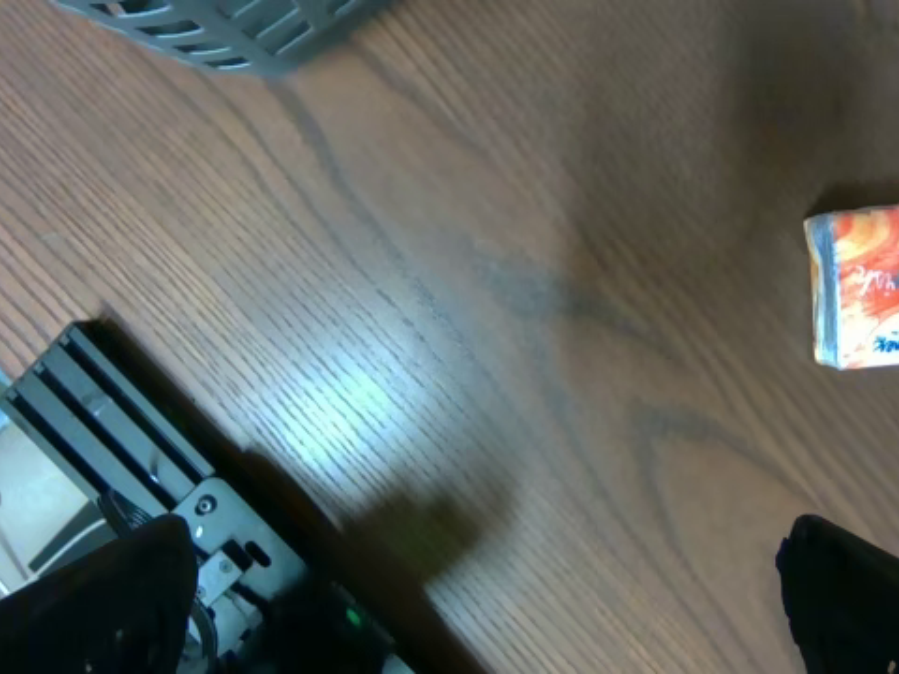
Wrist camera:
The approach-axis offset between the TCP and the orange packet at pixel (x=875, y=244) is 7.5 inches.
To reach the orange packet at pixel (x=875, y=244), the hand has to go right.
